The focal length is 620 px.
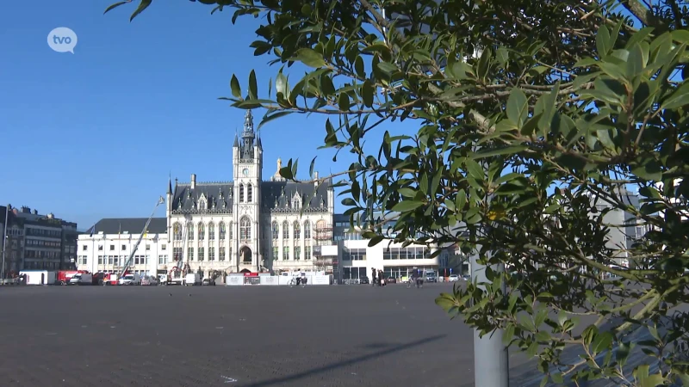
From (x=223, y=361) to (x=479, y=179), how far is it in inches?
358

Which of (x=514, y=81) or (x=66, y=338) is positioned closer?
(x=514, y=81)

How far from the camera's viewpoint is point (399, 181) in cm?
212

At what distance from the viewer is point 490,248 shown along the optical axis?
253 cm

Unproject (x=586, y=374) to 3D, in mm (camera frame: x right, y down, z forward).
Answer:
(967, 723, 2488)

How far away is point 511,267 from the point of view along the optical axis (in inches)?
111

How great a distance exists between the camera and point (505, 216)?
2139mm

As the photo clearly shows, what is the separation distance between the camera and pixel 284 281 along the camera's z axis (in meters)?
78.1

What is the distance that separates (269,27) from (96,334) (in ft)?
46.2

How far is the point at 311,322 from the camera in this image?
704 inches

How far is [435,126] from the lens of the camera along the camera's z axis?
210 centimetres

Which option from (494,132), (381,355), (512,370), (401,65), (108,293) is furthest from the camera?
(108,293)

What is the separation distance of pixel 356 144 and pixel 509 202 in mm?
561

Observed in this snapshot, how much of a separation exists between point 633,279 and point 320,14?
161 cm

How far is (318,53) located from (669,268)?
1.38 m

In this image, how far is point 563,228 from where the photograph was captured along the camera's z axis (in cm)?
287

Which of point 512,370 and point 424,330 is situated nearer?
point 512,370

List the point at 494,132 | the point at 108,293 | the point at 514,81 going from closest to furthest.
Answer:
the point at 494,132 < the point at 514,81 < the point at 108,293

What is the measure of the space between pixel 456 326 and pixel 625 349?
14815 mm

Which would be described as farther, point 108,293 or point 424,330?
point 108,293

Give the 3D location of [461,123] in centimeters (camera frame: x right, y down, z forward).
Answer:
(40, -24, 216)

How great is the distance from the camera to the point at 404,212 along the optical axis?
6.75 feet

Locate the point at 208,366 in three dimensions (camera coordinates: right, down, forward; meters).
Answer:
(-2.11, 2.70, 9.70)
